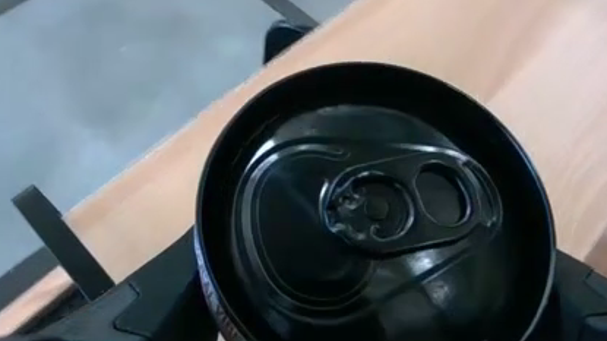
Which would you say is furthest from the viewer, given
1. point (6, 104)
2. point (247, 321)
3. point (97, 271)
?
point (6, 104)

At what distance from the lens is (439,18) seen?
0.992 ft

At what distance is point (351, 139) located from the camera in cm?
8.4

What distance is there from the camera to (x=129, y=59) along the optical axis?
4.626ft

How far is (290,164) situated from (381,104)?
0.023 m

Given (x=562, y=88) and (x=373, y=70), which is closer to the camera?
(x=373, y=70)

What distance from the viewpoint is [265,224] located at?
0.244 feet

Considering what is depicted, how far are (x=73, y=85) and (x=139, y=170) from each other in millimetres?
1281

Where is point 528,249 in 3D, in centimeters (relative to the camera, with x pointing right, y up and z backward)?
(3.6, -1.3, -7.7)

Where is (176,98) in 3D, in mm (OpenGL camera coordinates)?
(-368, 207, -1356)

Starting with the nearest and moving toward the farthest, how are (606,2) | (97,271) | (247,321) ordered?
(247,321) → (97,271) → (606,2)

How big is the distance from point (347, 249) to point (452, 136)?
32mm

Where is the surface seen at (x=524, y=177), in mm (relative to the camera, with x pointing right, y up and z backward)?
(38, -1, -82)

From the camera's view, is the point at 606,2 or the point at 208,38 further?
the point at 208,38

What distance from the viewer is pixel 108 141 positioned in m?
1.280

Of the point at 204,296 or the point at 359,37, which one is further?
the point at 359,37

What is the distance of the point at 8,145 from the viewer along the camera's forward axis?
4.111 ft

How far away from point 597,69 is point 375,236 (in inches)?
11.50

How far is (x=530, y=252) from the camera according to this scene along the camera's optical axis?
77mm

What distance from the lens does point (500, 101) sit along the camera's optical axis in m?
0.277

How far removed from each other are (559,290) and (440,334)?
0.019 metres

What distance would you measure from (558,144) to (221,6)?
142.6cm

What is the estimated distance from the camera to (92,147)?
4.158ft
